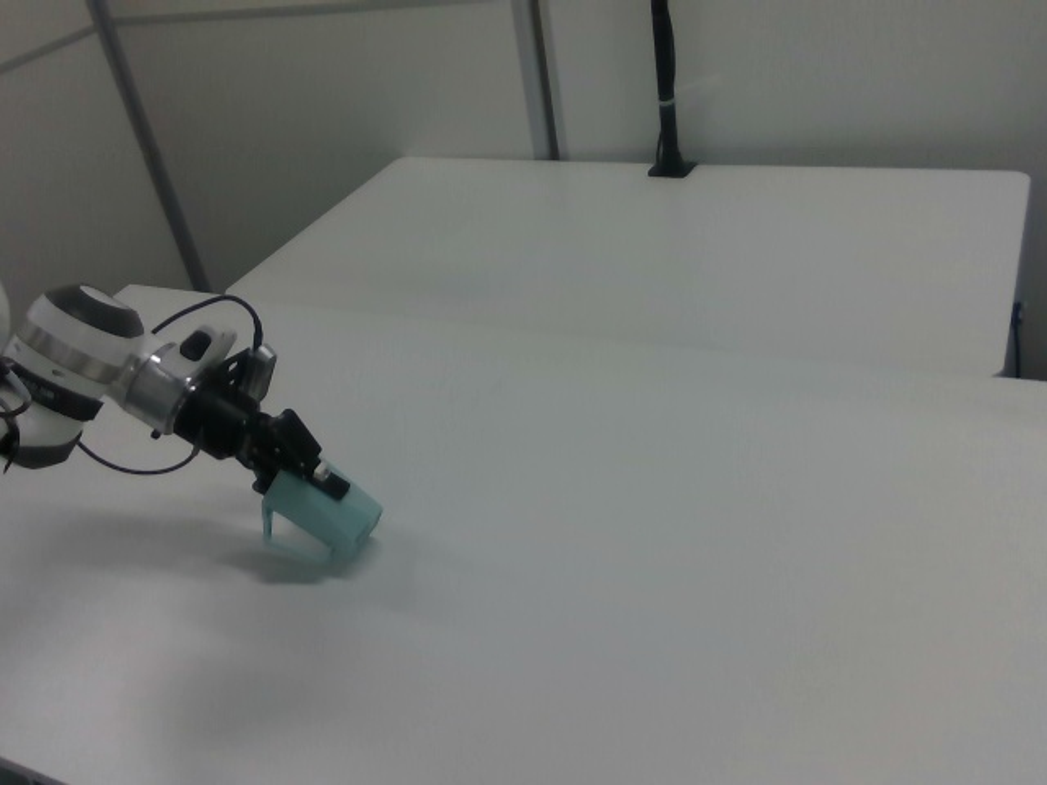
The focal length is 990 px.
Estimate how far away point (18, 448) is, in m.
0.905
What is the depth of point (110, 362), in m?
0.944
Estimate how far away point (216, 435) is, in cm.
101.2
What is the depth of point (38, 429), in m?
0.916
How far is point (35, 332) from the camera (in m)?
0.920
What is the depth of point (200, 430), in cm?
101.5
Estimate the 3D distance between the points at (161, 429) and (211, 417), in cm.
6.0
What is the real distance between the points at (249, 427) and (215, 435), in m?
0.035
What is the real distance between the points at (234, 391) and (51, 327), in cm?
18.9
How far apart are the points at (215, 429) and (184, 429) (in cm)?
3.6
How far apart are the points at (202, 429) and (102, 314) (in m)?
0.152
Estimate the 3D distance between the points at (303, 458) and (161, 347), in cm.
18.9
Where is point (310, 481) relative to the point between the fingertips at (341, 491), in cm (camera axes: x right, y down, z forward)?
-3.1, -1.1, -0.9
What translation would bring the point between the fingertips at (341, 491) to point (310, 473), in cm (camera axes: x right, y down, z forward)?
-3.0, -2.0, -1.2
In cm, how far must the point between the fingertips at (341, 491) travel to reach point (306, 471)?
4.3
